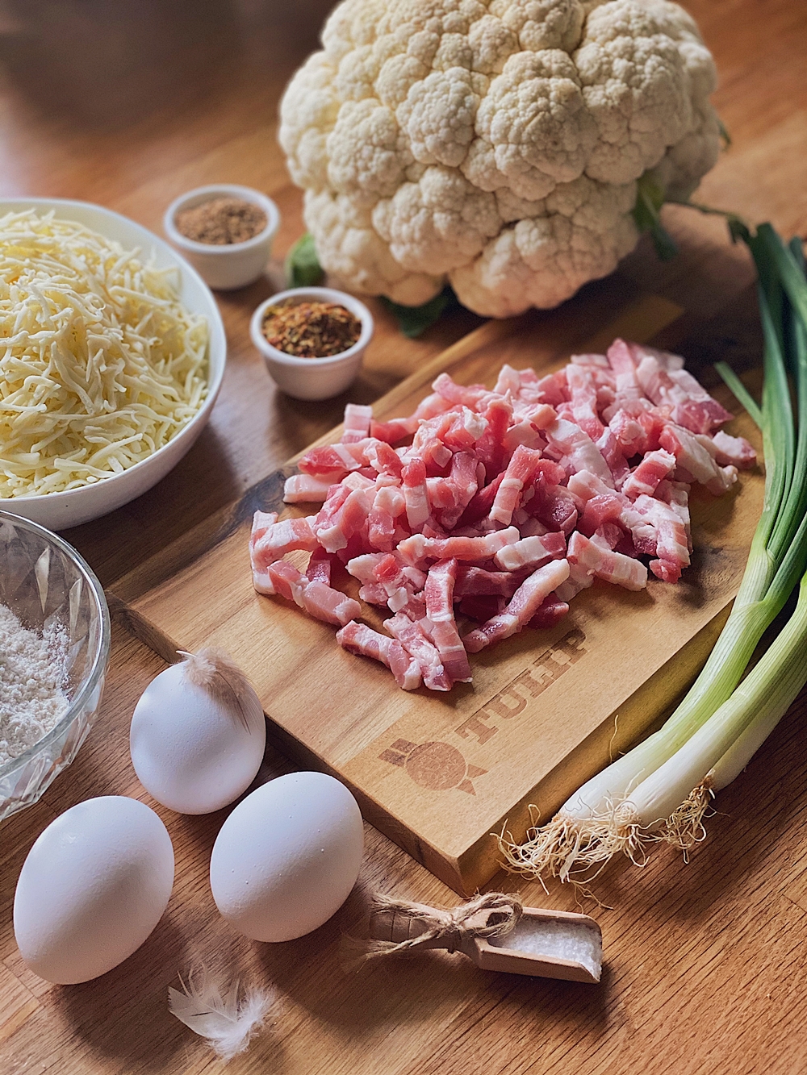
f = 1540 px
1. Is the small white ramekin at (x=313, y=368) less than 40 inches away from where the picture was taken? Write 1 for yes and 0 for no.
1
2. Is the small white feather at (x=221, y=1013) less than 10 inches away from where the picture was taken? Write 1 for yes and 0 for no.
0
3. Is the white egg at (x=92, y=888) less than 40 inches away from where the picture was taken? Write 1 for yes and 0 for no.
1
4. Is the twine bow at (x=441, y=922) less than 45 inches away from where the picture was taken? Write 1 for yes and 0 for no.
1
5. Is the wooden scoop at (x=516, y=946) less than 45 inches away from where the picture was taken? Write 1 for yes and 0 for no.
1
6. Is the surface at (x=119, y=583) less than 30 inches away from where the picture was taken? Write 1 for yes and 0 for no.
1
